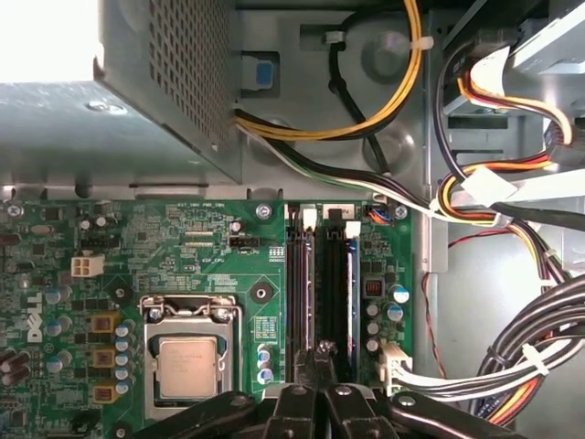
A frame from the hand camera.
Input: Would the square metal processor socket at (x=187, y=358) be narrow enough for fingers opened to 1 centimetre?
Output: No
Input: Considering the location of the square metal processor socket at (x=187, y=358), what displacement along the camera's left/right, up/down and forward/back would the green motherboard at (x=143, y=308) need to reach it?
Output: 2.4 centimetres to the right; 2.6 centimetres down; 0.2 centimetres back
